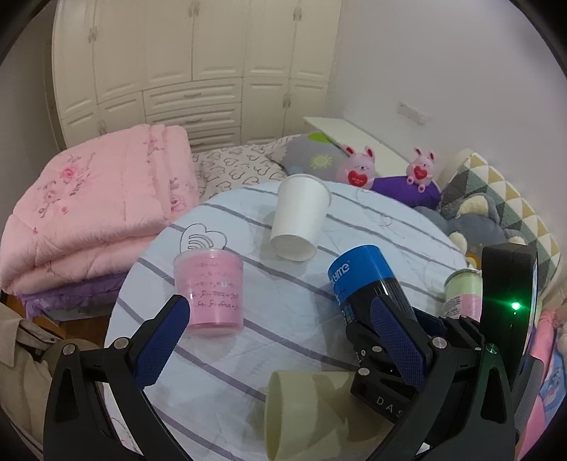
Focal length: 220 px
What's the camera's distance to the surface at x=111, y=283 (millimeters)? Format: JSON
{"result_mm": 556}
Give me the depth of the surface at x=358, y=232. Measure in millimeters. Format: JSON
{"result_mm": 302}
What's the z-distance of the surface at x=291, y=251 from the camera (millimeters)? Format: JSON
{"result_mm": 242}
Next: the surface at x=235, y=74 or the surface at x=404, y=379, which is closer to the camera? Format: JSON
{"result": "surface at x=404, y=379"}
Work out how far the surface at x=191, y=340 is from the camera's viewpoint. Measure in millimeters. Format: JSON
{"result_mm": 178}
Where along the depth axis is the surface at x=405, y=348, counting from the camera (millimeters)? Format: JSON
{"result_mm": 68}
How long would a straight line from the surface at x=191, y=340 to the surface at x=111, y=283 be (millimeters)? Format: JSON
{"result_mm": 607}
